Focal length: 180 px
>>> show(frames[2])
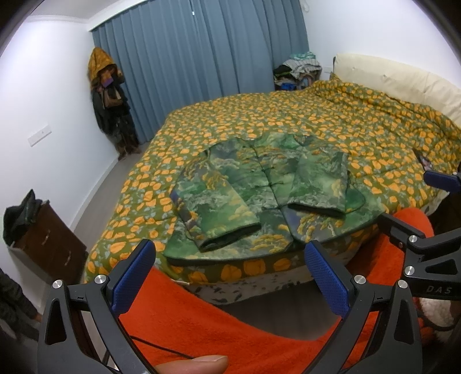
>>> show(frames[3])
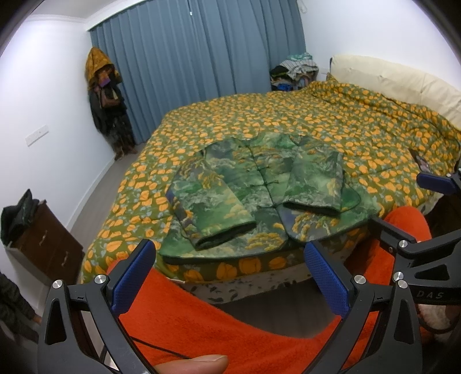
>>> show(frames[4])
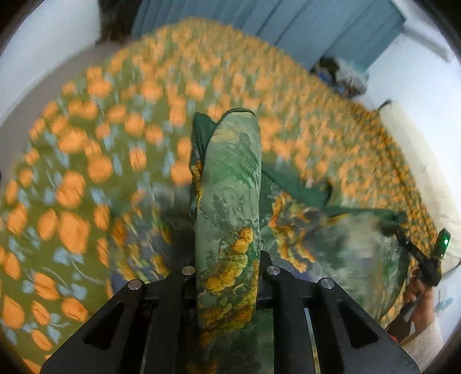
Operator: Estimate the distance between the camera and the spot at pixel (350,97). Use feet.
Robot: Roughly 6 ft from the viewpoint.
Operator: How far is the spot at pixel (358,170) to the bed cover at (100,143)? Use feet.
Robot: Approximately 3 ft.
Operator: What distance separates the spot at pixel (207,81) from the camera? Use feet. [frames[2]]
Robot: About 7 ft from the camera.
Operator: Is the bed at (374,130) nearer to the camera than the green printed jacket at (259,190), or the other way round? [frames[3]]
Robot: The green printed jacket, I think.
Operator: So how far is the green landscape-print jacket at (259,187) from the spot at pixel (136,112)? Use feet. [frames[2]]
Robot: I'd say 9 ft.
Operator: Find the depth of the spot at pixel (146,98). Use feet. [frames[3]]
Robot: Somewhere near 7 ft.
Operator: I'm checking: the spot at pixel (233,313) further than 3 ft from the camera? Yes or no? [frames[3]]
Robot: No
